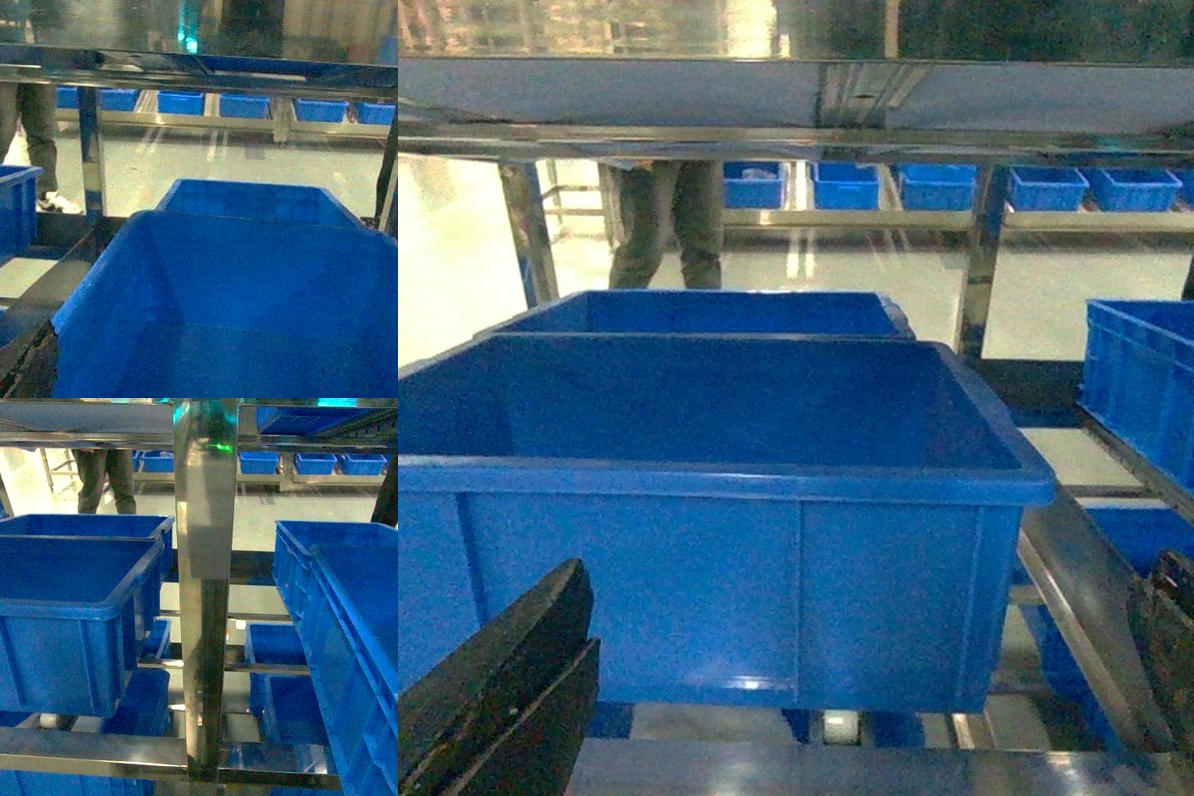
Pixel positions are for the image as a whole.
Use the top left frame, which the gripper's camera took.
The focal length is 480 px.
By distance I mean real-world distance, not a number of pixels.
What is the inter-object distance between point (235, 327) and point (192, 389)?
0.457 feet

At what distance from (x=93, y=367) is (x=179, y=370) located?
16.4cm

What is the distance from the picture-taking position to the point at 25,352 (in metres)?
0.085

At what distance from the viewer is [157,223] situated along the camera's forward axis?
625mm

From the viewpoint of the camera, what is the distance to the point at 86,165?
106.0 cm

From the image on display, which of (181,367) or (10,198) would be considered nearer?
(181,367)

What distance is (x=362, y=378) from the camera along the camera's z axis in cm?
55.8

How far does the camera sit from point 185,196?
103.2 cm

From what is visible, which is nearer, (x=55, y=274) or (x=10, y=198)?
(x=55, y=274)

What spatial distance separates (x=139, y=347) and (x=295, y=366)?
7.90 inches

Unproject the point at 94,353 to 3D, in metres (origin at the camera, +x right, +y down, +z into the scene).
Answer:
(-0.097, 0.143, 0.430)

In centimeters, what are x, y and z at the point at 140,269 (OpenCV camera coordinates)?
(-7.5, 9.0, 60.1)

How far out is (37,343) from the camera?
0.087m

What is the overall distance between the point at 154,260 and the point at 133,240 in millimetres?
76

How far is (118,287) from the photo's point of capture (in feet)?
1.639

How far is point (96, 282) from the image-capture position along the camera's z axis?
427mm

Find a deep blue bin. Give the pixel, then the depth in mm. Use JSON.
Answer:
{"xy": [181, 294], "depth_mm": 652}

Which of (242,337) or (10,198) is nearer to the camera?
(242,337)
